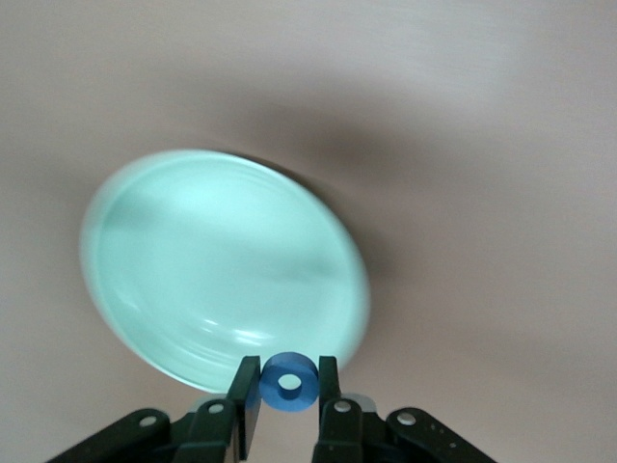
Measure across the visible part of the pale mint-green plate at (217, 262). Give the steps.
Real span ≈ 19.8 cm
Opposite edges: (92, 294), (350, 237)
Apparent span = √((350 - 92)² + (294 - 237)²) = 264 px
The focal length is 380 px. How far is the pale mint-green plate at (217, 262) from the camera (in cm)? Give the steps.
Depth = focal length × real span / apparent span = 380 × 19.8 / 264 = 28.5 cm
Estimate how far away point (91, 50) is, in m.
0.234
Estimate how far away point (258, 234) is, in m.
0.264
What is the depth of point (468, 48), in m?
0.204
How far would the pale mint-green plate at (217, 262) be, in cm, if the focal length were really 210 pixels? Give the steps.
Depth = focal length × real span / apparent span = 210 × 19.8 / 264 = 15.8 cm
